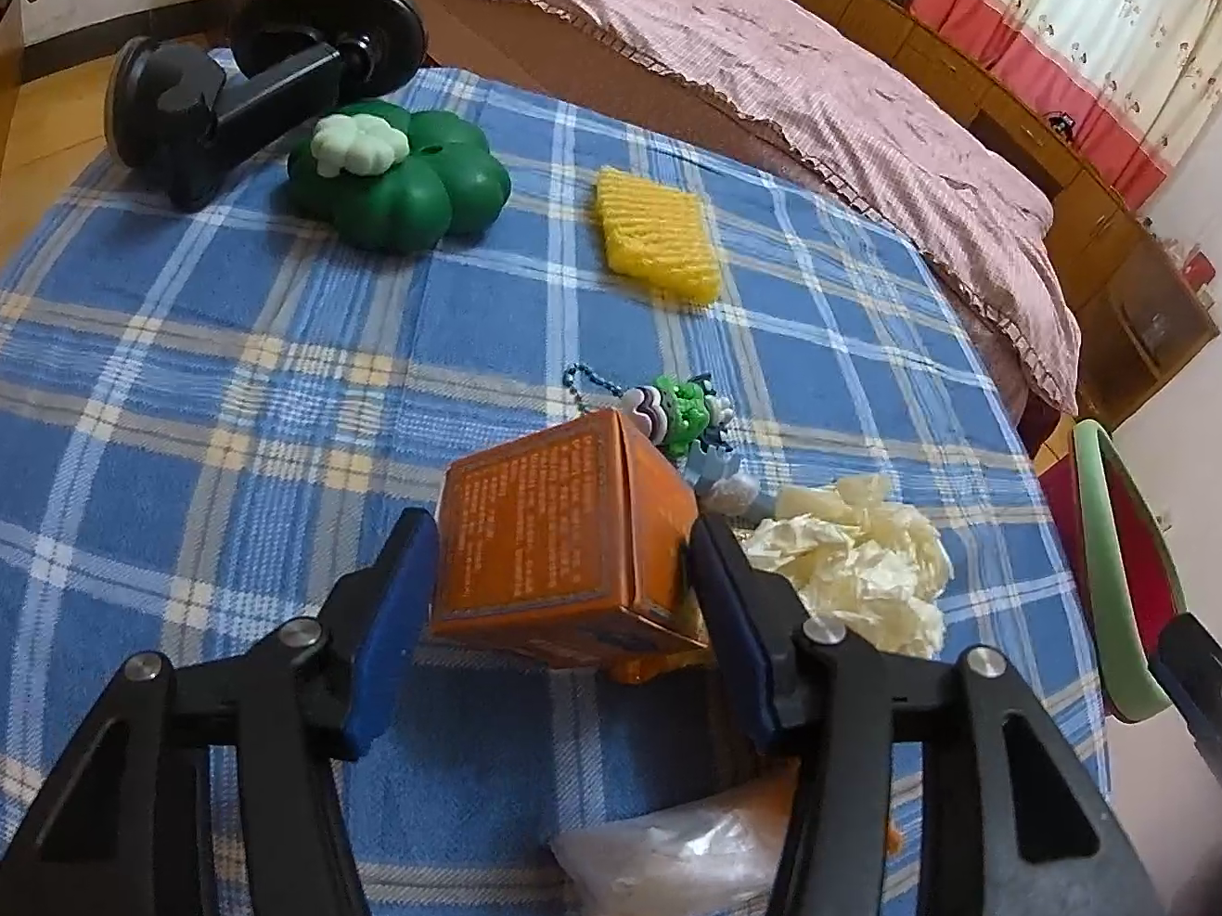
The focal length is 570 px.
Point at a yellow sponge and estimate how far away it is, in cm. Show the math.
Pixel: (657, 240)
Edge pixels: (599, 217), (716, 256)
Apparent span = √((716 − 599)² + (256 − 217)²) = 123 px
Real span ≈ 5.7 cm
Depth = focal length × real span ÷ apparent span = 570 × 5.7 ÷ 123 = 26.4 cm
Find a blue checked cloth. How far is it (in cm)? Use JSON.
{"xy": [177, 420], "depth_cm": 14.4}
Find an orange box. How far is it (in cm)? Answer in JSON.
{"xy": [564, 530], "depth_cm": 10.4}
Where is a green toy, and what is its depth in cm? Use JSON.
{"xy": [450, 187], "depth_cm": 21.7}
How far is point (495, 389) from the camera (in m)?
0.19
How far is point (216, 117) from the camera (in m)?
0.17
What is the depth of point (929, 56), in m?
2.17
